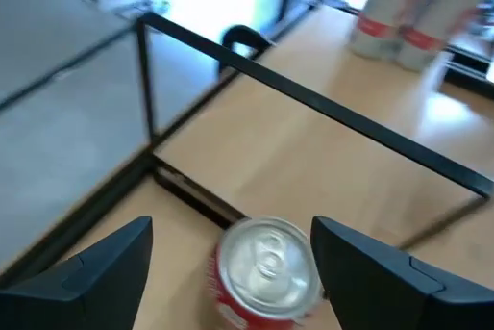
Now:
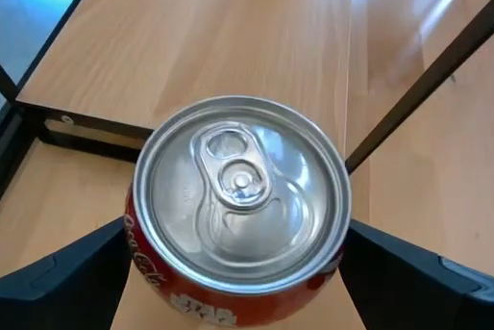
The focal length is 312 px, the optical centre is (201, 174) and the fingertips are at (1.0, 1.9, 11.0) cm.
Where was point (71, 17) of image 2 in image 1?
[207, 107]
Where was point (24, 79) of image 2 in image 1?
[166, 134]
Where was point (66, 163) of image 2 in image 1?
[164, 201]
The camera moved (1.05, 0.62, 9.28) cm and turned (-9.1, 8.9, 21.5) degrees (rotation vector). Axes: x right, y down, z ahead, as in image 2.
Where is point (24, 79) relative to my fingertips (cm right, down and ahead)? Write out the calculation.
In image 1: (166, 134)
Lens distortion: small
Corrected for the turn = (166, 134) rotated by (9.1, -8.9, -21.5) degrees = (92, 107)
Parallax in x = 92 - 24 = 68 px
Pixels from centre = 92 - 201 = -109 px
Depth = (focal length * move right - pixels from centre * move ahead) / parallax = (312 * 1.05 - (-109) * 9.28) / 68 = (327.6 - (-1011.52)) / 68 = 1339.12 / 68 = 19.7 cm
Right of the camera: about -11.3 cm
Down from the camera: about -6.1 cm
From the fingertips = (right, down, depth) - fingertips = (-11.3, -6.1, 19.7) - (1.0, 1.9, 11.0) = (-12.3, -8.0, 8.7) cm
Between the fingers? no
